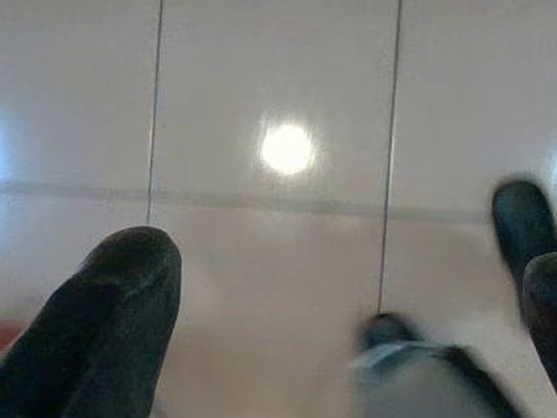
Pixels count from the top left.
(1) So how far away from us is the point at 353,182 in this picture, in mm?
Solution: around 633 millimetres
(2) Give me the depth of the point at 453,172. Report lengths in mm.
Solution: around 617 millimetres
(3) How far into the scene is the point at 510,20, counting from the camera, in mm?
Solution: around 600 millimetres
